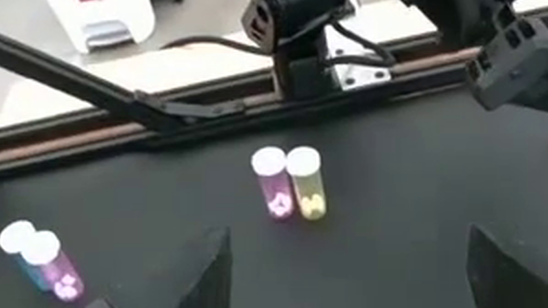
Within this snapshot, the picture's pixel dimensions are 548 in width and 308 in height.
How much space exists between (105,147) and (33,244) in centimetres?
16.1

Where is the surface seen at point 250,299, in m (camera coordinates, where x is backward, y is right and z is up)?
(-0.455, -0.017, -0.111)

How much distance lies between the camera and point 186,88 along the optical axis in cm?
64.2

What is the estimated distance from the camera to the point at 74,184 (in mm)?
586

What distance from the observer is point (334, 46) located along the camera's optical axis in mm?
616

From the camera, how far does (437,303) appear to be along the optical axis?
423mm

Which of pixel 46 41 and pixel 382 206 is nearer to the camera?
pixel 382 206

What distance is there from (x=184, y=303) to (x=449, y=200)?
0.442m

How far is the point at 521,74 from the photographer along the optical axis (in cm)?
34.3

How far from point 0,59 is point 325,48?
0.292 meters

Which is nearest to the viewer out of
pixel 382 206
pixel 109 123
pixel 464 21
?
pixel 464 21

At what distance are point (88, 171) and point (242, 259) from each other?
206 millimetres

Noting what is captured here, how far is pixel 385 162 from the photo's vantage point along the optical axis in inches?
20.91

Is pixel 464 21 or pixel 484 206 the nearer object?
pixel 464 21

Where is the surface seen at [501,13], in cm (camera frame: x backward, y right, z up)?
(-36.3, 14.2, 8.7)

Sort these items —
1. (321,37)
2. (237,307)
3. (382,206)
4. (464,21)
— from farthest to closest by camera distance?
(321,37) > (382,206) > (237,307) > (464,21)

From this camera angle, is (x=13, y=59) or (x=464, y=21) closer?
(x=464, y=21)

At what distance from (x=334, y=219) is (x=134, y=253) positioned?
0.171 metres

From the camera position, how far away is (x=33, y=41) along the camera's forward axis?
249.7 centimetres

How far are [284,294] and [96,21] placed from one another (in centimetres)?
213.6

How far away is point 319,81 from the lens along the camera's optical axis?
22.82 inches

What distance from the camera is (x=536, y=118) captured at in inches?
21.12

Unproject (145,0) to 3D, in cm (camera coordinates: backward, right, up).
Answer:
(-235.9, -50.6, 60.8)
